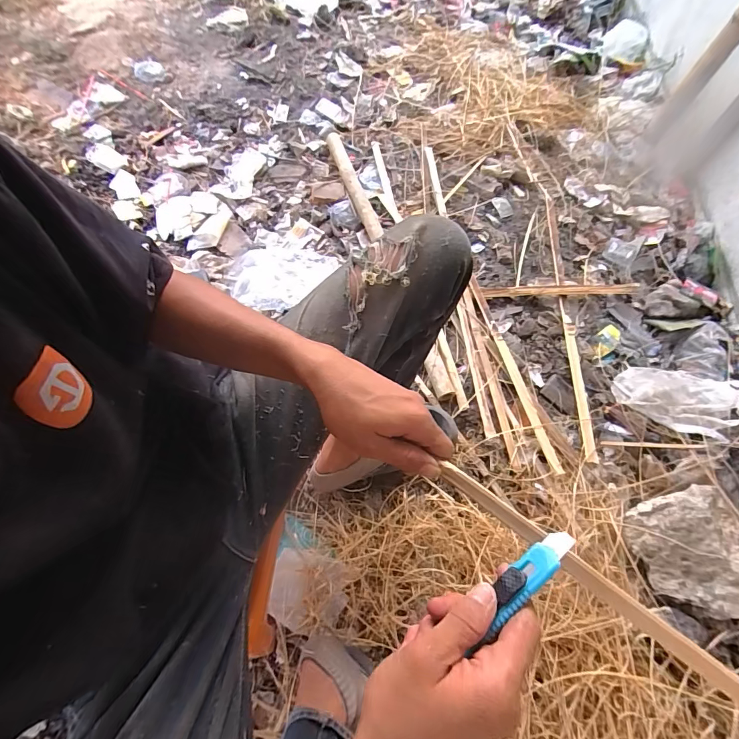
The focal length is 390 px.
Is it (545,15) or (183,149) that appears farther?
(545,15)

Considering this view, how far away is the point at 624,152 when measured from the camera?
1306 millimetres

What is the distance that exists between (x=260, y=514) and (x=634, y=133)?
167.9 centimetres

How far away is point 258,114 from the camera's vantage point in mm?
1247

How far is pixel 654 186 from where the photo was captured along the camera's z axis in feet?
4.044

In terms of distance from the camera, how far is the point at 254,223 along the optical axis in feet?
3.574

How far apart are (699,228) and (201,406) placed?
1408 millimetres

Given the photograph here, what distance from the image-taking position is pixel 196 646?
1.265 feet

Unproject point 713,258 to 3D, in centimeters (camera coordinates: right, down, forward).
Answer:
(93.7, -30.4, 106.9)

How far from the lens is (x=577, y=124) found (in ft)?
4.369

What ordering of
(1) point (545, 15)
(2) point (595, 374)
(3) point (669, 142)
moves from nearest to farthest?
(2) point (595, 374)
(3) point (669, 142)
(1) point (545, 15)

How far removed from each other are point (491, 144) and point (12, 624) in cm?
142.1

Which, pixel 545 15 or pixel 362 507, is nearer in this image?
pixel 362 507

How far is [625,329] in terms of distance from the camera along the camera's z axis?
3.338ft

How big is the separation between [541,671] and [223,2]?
2.112 m

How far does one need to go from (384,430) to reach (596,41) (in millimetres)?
2073

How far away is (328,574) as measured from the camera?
2.309 feet

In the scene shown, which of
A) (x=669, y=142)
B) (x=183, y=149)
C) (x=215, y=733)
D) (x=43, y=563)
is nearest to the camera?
(x=43, y=563)

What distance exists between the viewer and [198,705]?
35.9 centimetres

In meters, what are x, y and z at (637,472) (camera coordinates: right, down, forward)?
(0.583, 0.225, 0.853)

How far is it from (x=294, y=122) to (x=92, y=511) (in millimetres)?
1294

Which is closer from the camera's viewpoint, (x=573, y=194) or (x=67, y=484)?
(x=67, y=484)

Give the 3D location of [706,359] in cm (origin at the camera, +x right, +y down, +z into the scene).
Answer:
(81.4, -2.5, 94.8)
